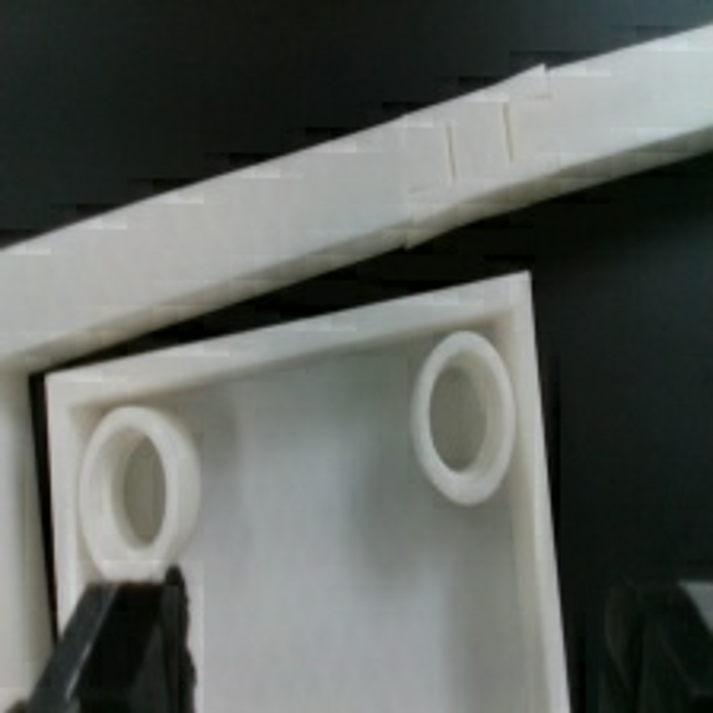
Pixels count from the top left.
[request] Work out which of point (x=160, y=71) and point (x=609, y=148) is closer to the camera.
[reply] Point (x=609, y=148)
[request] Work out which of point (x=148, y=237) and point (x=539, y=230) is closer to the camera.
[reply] Point (x=148, y=237)
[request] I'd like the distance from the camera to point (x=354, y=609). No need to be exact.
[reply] Approx. 0.19 metres
